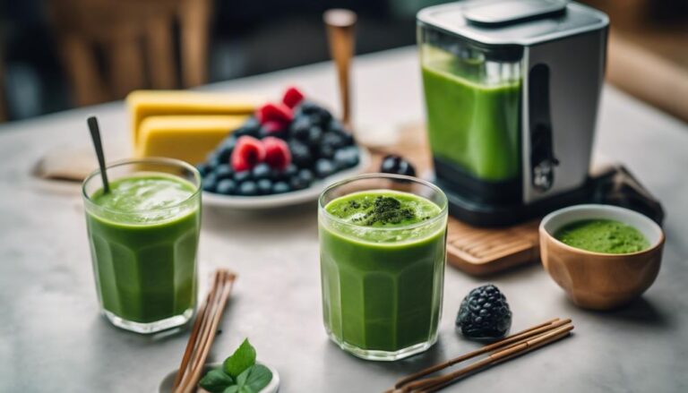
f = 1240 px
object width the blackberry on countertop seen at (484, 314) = 3cm.
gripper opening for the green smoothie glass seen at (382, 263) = 7cm.
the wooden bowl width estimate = 7cm.
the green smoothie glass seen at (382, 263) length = 11cm.
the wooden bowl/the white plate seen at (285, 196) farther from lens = The white plate.
